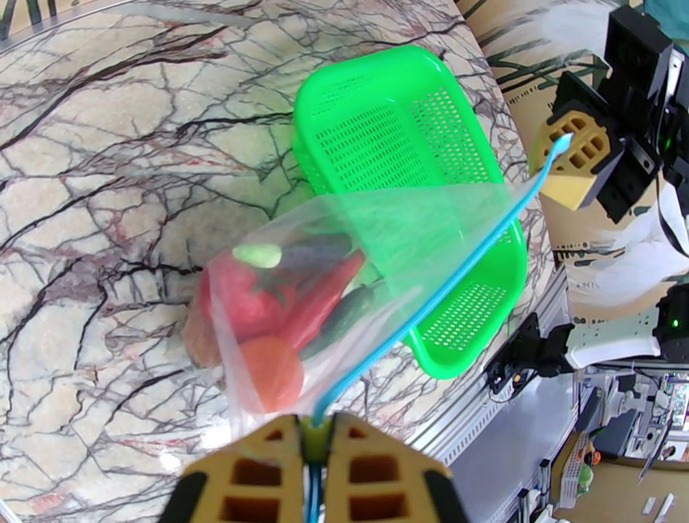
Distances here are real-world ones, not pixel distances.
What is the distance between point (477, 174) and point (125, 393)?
521 millimetres

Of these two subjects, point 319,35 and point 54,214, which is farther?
point 319,35

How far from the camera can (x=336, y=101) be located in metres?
0.406

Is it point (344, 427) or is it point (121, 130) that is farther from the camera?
point (121, 130)

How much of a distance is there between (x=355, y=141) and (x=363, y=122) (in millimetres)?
36

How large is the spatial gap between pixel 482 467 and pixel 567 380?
1.447ft

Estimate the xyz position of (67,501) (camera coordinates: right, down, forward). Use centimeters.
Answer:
(-29.1, 28.0, 24.8)

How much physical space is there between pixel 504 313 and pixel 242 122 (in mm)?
417

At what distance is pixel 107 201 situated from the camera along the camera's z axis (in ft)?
1.022

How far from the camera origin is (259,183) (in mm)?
390

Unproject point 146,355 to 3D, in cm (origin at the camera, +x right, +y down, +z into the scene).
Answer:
(-17.4, 9.9, 32.2)

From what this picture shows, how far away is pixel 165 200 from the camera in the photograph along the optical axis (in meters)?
0.341

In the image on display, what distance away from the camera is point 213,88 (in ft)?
1.208

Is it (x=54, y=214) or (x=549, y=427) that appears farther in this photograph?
(x=549, y=427)

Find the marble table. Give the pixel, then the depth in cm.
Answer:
(103,173), 31.0 cm

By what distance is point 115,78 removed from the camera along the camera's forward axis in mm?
314

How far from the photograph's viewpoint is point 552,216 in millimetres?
752

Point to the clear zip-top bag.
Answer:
[413, 233]

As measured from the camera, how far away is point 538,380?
2.337 feet
